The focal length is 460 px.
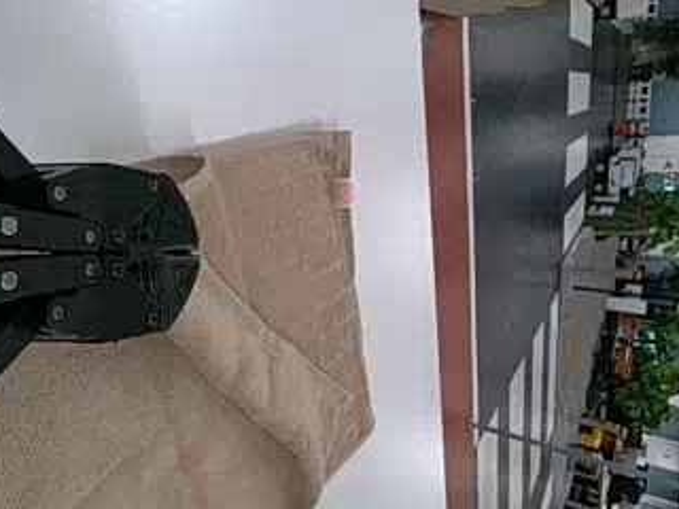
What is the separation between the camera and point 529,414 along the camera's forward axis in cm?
516.2

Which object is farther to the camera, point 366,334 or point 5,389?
point 366,334

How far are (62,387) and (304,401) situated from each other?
0.191 metres

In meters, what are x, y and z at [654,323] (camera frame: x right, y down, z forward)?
(7.685, 1.684, 10.906)

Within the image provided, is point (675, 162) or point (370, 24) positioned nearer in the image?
point (370, 24)

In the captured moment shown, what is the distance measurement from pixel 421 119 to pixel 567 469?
8.591 meters

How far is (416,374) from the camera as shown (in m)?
0.619

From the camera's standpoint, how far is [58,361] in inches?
9.47

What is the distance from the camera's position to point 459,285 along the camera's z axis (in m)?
3.029

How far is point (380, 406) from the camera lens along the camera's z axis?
0.551 metres

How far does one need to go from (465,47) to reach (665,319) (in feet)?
36.807

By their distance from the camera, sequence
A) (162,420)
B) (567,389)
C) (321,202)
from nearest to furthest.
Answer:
(162,420) → (321,202) → (567,389)

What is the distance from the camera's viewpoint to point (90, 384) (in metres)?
0.255

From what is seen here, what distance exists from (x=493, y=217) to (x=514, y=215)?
615 mm

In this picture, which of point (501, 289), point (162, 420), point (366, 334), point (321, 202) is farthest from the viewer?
point (501, 289)

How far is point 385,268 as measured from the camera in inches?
20.78

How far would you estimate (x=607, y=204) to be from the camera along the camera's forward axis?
817.8cm

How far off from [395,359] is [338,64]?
345mm

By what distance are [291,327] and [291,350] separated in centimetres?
2.0

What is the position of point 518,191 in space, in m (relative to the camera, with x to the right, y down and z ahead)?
(1.609, -0.562, 4.067)

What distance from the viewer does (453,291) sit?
296.7 cm

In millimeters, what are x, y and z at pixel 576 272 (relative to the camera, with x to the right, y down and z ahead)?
(3439, 262, 6558)

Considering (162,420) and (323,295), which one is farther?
(323,295)
